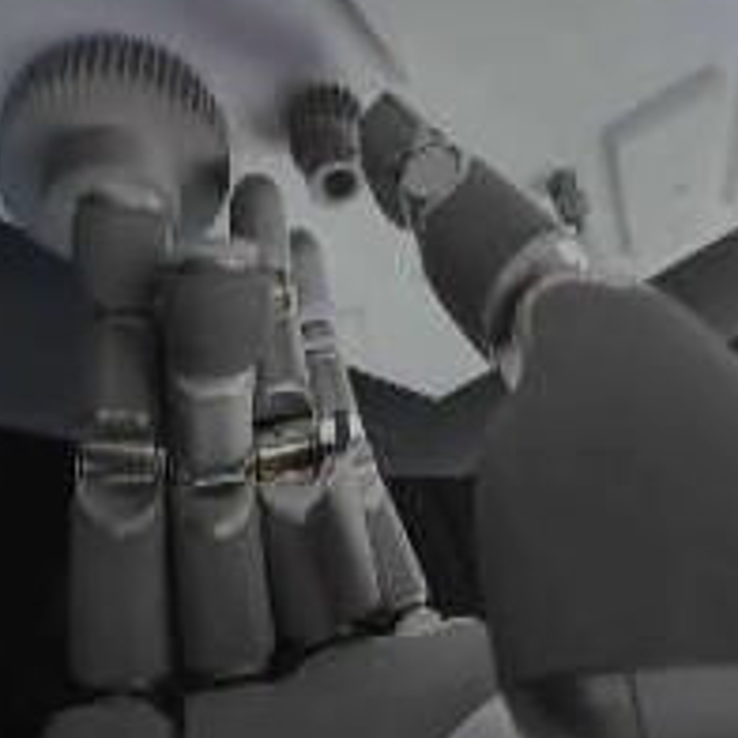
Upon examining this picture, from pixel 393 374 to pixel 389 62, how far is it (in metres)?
0.198

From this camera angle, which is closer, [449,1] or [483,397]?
[449,1]

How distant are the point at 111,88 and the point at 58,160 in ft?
0.063

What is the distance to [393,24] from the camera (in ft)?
0.331

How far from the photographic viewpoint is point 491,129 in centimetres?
15.3

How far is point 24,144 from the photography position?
0.099 metres

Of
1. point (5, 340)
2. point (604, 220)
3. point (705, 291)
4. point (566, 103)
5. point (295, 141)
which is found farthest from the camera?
point (705, 291)

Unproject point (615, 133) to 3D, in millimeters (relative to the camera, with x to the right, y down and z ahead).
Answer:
(90, -70, 164)

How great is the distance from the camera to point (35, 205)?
0.111m

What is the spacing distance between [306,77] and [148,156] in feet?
0.141

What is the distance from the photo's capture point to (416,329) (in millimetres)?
265

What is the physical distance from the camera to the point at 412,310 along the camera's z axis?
0.805ft

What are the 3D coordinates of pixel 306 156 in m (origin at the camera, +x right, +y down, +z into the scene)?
(-0.016, -0.042, 0.122)

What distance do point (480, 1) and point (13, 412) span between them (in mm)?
257

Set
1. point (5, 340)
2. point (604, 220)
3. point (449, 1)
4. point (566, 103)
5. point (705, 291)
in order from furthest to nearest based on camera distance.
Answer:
point (705, 291), point (604, 220), point (5, 340), point (566, 103), point (449, 1)

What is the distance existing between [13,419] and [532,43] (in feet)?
0.875

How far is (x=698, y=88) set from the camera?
14.8 cm

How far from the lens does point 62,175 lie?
0.101 metres

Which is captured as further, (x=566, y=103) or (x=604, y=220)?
(x=604, y=220)

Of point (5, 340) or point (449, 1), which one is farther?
point (5, 340)

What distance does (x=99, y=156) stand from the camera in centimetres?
10.1

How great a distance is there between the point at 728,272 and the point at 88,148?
1.433 feet

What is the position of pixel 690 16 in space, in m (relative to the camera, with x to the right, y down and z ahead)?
(0.098, -0.089, 0.122)
